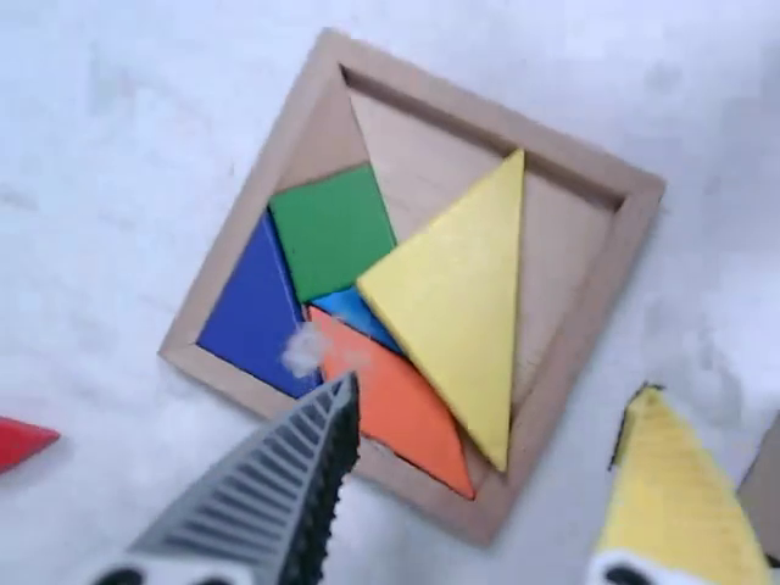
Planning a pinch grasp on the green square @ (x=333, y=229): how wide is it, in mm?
Just about 33 mm.

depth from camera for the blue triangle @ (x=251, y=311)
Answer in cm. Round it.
It's about 17 cm away.

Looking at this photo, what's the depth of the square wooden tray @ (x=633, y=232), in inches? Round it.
About 6 in from the camera.

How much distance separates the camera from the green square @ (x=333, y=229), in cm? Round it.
Around 16 cm.

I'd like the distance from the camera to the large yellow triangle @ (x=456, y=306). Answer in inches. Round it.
6 in, roughly.

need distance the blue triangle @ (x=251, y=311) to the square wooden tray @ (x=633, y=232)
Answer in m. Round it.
It's about 0.11 m.

